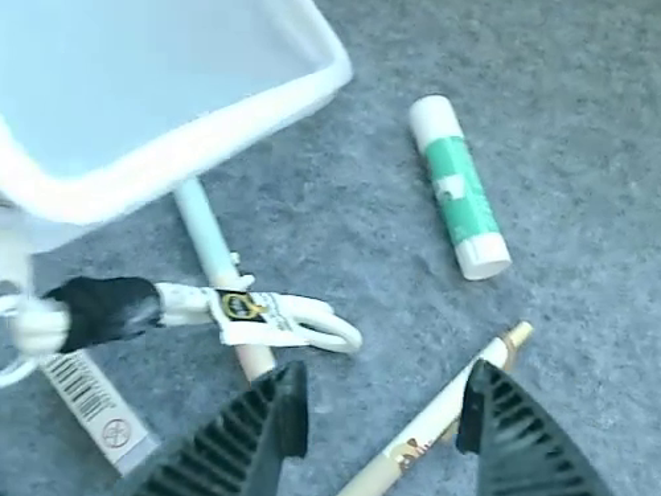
Q1. Could you tell me how far apart point (373, 165) and the cream pen near (405, 455) really are in centimetres? Number only.
A1. 13.0

Q2. Could you tell me how far apart point (480, 143) and point (542, 277) really are in centimetres? Number only.
A2. 7.1

Q3. Could you tell me how far apart point (177, 217) and point (566, 363) really are in centimetres? Number only.
A3. 17.7

Q4. Could you tell me how far apart point (269, 163) and point (103, 372) really are in centimetres? Number only.
A4. 11.5

Q5. How far off is the cream pen near (405, 455) from whoever took this picture in centimetres? Number only.
A5. 21.9

Q6. How far is point (103, 372) from me, looking through this camera in centimetres? Number only.
A6. 24.0

Q7. Which has the larger distance to the camera, point (566, 363) or point (480, 143)?
A7. point (480, 143)

Q8. How far back from the lens is point (542, 277) in centimetres? Number only.
A8. 25.4

